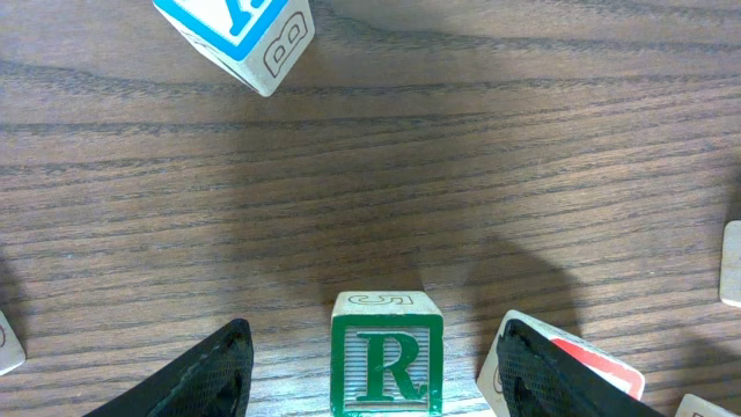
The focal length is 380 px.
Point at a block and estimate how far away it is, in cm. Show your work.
Position in the image: (387, 322)
Edge pixels: (331, 354), (442, 354)
Size in pixels = 442 - 331 = 111 px
True size ≈ 2.9 cm
Depth = focal length * true size / size in pixels = 380 * 2.9 / 111 = 9.9 cm
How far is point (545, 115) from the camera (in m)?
0.133
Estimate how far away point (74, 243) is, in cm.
12.6
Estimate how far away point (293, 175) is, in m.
0.129
